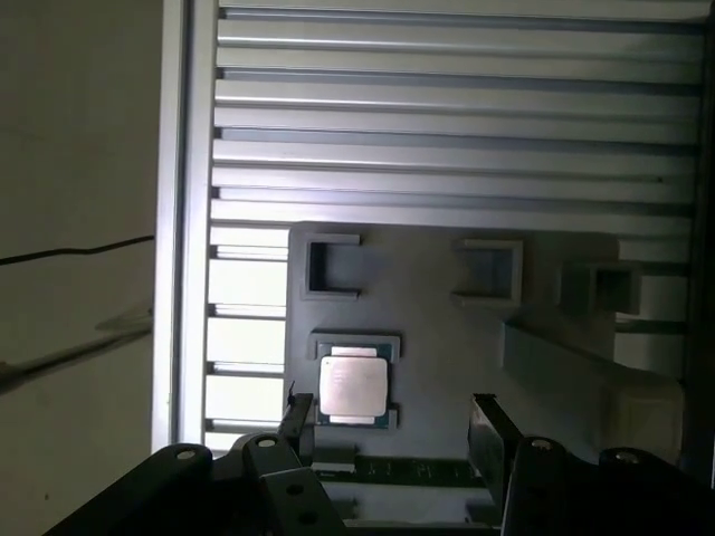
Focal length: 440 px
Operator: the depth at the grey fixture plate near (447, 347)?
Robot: Relative to the camera, the grey fixture plate near (447, 347) sits at a depth of 291 mm.
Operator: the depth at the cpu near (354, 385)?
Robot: Relative to the camera, the cpu near (354, 385) sits at a depth of 277 mm.
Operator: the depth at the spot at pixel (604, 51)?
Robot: Relative to the camera, the spot at pixel (604, 51) sits at a depth of 288 mm.
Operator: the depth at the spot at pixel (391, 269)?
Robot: Relative to the camera, the spot at pixel (391, 269) sits at a depth of 290 mm.
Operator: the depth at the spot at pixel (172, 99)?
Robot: Relative to the camera, the spot at pixel (172, 99) sits at a depth of 291 mm.
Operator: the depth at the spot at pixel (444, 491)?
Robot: Relative to the camera, the spot at pixel (444, 491) sits at a depth of 266 mm.
